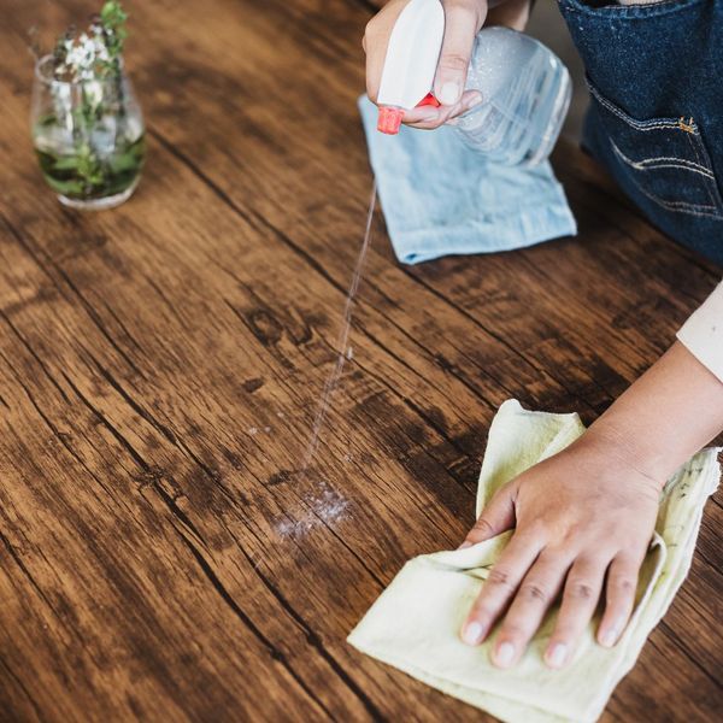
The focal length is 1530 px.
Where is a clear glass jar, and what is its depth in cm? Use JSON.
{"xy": [87, 137], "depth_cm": 111.9}
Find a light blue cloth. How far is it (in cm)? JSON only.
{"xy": [458, 194], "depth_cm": 120.7}
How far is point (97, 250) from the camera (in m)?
1.14
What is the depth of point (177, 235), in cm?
115.6
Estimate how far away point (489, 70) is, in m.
1.14
